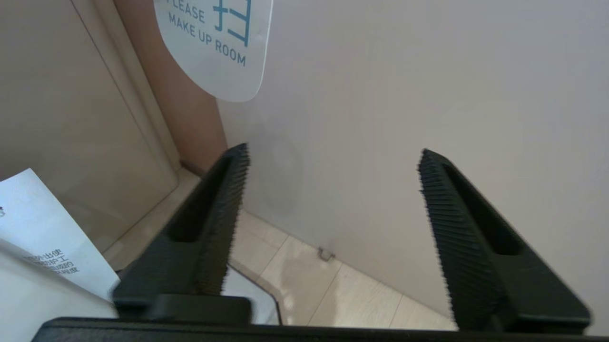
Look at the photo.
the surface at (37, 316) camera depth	213 millimeters
